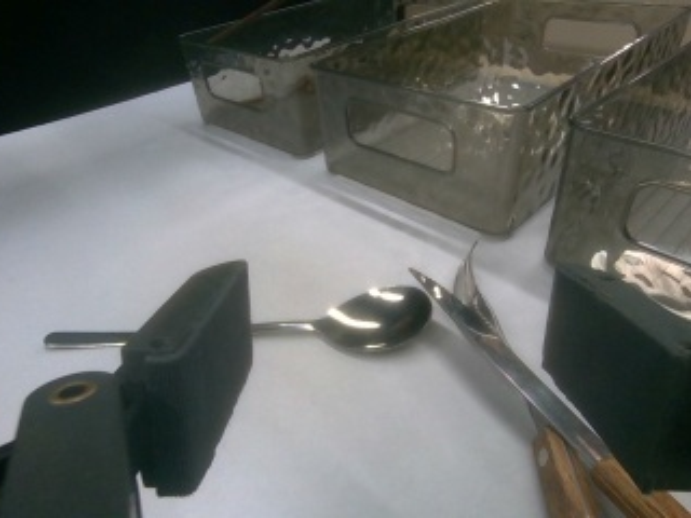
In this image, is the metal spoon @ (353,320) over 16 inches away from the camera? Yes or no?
no

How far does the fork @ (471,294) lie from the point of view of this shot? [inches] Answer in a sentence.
The fork @ (471,294) is at a depth of 9.0 inches.

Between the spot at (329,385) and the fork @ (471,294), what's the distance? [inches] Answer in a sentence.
Between the spot at (329,385) and the fork @ (471,294), the distance is 3.3 inches.

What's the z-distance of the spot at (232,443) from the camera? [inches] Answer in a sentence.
From where the picture was taken, the spot at (232,443) is about 7.1 inches away.

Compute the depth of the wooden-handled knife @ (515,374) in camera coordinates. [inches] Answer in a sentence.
Relative to the camera, the wooden-handled knife @ (515,374) sits at a depth of 7.1 inches.

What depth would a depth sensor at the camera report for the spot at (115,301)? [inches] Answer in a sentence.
The spot at (115,301) sits 10.0 inches from the camera.

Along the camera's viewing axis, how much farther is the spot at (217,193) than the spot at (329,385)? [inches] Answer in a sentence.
Relative to the camera, the spot at (217,193) is deeper than the spot at (329,385) by 5.6 inches.

